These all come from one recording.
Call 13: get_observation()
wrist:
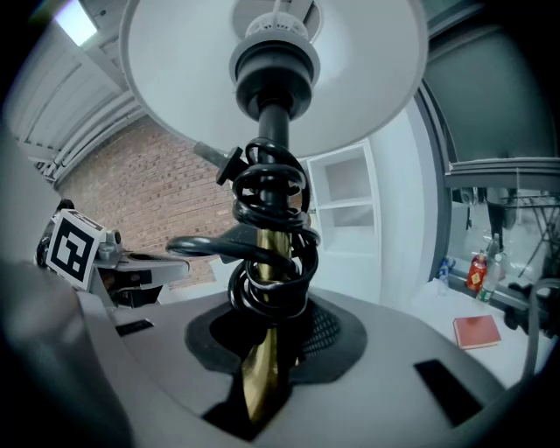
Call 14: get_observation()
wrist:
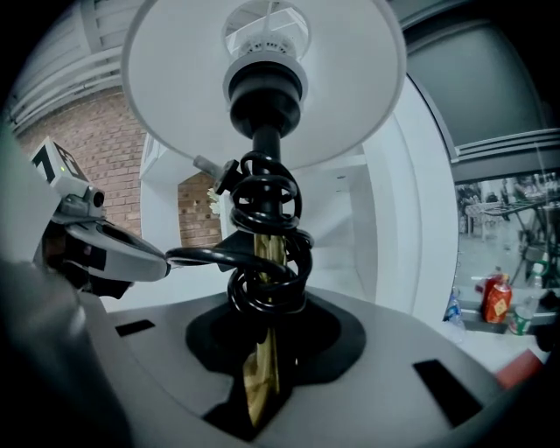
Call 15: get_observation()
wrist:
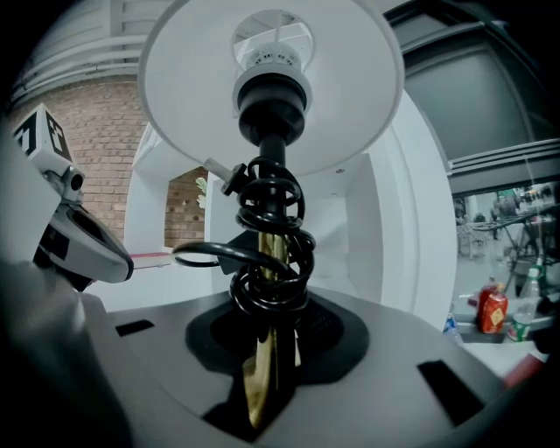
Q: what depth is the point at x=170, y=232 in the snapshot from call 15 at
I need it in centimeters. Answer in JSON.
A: {"answer_cm": 73.8}
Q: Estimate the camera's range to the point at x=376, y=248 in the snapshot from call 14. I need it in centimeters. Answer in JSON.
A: {"answer_cm": 16.0}
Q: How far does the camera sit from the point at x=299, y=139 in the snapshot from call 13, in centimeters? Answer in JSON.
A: {"answer_cm": 12.6}
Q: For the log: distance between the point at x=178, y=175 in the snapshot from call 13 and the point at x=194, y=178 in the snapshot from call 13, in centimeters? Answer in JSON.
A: {"answer_cm": 19.2}
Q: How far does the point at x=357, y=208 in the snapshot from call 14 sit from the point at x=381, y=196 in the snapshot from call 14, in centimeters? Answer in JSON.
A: {"answer_cm": 13.3}
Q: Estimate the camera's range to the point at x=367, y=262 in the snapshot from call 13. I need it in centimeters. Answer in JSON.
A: {"answer_cm": 51.2}
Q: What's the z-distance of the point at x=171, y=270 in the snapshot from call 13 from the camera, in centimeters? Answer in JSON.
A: {"answer_cm": 14.7}
